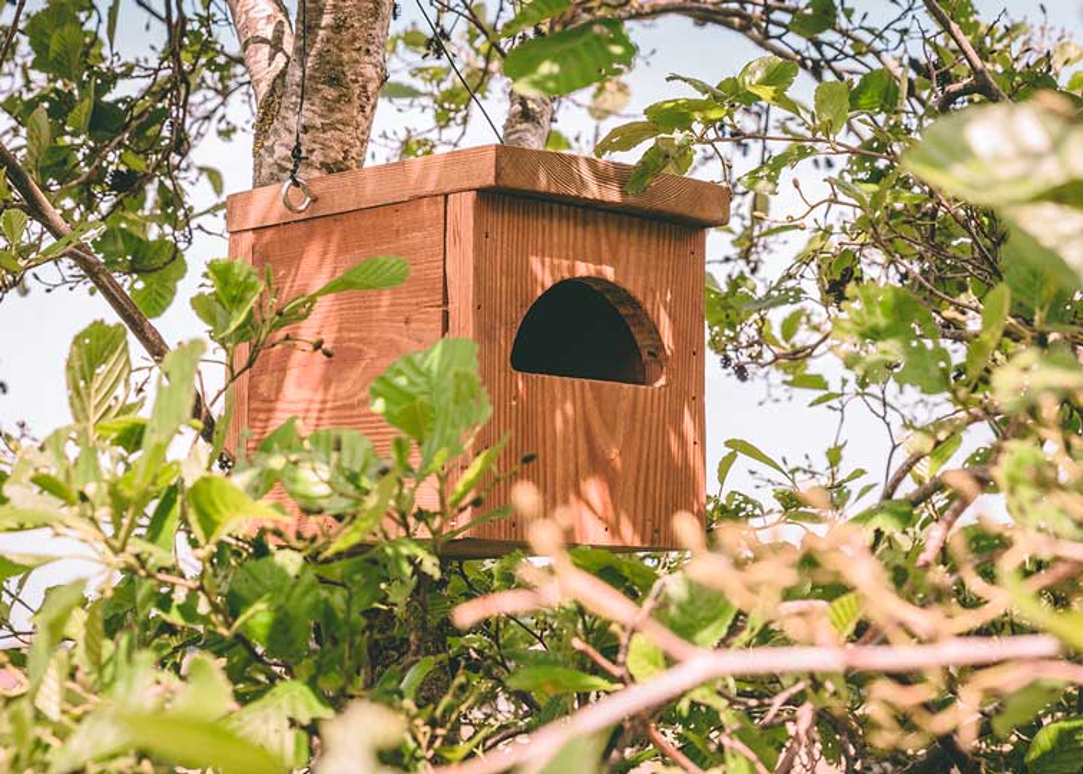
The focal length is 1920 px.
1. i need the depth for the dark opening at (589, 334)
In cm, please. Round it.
171 centimeters.
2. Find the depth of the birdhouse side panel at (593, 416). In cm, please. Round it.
151 centimeters.
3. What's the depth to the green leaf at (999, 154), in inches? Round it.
35 inches.
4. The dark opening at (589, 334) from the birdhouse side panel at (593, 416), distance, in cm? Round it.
21 centimeters.
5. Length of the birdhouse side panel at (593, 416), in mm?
286 millimeters.
